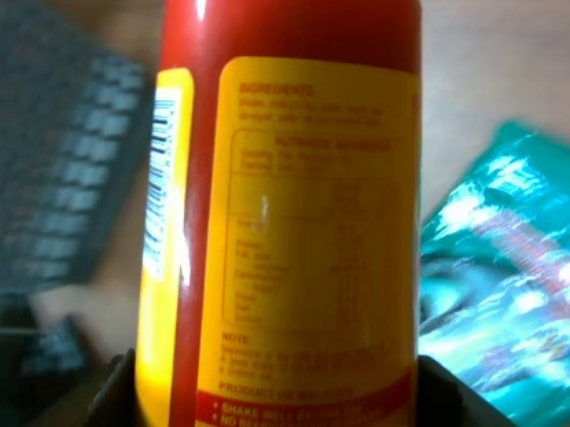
[request] I want to know how far the barcode at (161, 175) is from the camera. Tell me briefly.
[reply] 71 millimetres or so.
[request] Depth reading at the bottle at (280, 203)? Tell me briefly.
[reply] Approximately 63 millimetres.
[request] Need to know if the spot at (541, 264) is further from the camera than the spot at (286, 76). Write 1 for yes and 0 for no.
[reply] 1
[request] Say the depth of the spot at (213, 73). Tell me briefly.
[reply] 65 millimetres.
